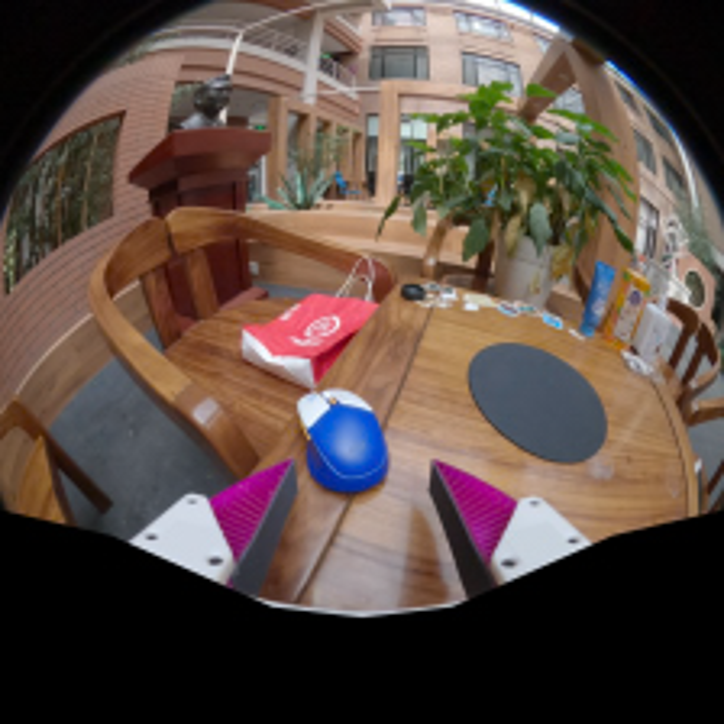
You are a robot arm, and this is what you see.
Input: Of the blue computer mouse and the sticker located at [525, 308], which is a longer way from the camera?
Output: That's the sticker.
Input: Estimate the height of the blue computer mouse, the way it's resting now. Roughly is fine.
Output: It stands 4cm high.
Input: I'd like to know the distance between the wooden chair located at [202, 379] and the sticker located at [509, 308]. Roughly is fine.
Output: Somewhere around 66cm.
